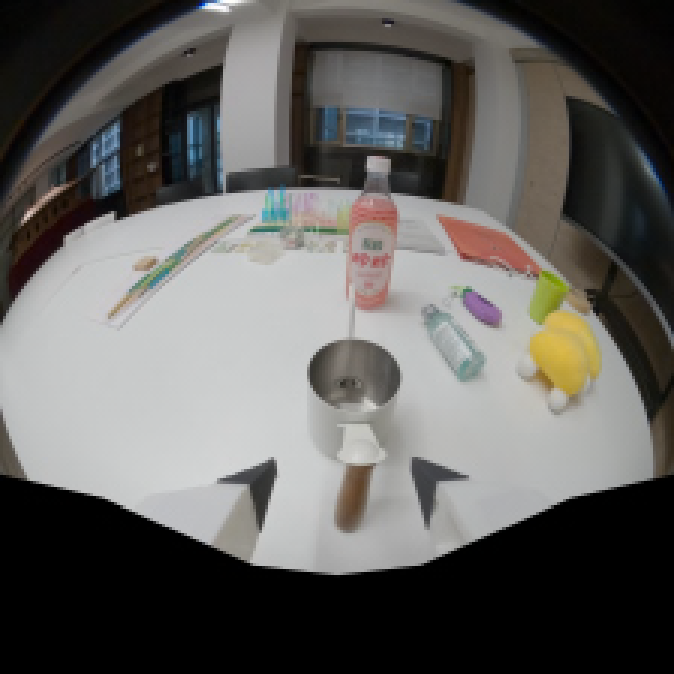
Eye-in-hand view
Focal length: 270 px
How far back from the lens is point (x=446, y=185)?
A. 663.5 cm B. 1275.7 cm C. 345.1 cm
C
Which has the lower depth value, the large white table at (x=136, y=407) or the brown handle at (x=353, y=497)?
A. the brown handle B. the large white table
A
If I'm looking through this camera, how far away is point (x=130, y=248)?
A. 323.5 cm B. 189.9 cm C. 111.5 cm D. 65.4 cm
D
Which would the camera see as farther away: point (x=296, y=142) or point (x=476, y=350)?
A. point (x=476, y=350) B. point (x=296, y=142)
B
